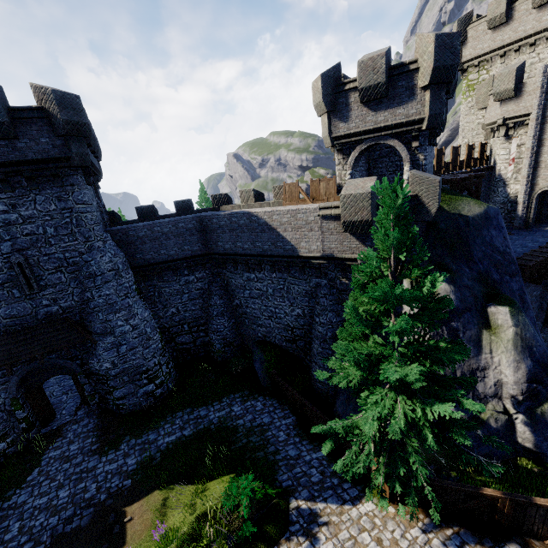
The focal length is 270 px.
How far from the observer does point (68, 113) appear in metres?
12.6

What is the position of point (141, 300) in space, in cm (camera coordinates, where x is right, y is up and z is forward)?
(-816, -166, 1689)

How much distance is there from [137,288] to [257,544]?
1387 cm

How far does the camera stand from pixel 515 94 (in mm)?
19969

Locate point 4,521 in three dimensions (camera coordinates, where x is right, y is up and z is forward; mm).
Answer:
(-11356, -10417, 11555)

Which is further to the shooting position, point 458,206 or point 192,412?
point 192,412

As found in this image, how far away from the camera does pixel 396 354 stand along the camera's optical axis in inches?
341

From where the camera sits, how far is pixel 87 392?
53.6ft

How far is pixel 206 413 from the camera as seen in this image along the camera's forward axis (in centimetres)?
1573

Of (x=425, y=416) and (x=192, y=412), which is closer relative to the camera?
(x=425, y=416)

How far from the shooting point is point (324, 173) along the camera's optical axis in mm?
70688

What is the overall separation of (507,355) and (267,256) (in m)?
12.2

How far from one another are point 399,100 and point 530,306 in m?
12.7

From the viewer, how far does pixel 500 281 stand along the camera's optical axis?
1362 centimetres

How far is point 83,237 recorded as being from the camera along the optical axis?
14.6 m

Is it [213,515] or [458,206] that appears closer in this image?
[213,515]

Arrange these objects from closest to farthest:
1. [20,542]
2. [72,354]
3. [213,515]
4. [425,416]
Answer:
[425,416] → [213,515] → [20,542] → [72,354]

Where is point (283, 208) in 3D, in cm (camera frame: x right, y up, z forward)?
(52, 346, 1446)

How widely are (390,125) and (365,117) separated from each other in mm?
1401

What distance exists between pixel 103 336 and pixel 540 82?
32.8 meters

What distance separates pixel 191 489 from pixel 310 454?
5.27 metres

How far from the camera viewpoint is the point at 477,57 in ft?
81.4

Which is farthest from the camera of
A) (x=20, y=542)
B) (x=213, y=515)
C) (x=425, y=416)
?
(x=20, y=542)
